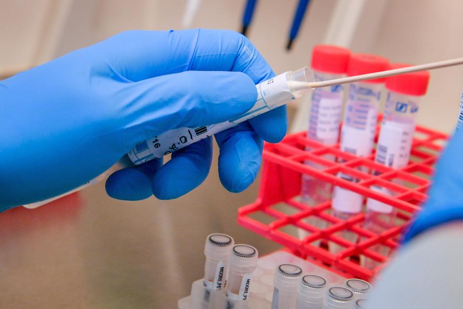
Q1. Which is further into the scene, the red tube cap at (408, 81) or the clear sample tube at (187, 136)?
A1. The red tube cap

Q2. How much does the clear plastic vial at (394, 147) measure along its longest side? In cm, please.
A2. About 10.4 cm

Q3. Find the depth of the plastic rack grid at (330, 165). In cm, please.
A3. About 41.2 cm

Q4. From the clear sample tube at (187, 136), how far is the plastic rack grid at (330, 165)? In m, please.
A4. About 0.089 m

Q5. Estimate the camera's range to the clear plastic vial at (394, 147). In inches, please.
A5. About 16.4 in

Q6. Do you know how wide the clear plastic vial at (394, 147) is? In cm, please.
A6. About 1.6 cm

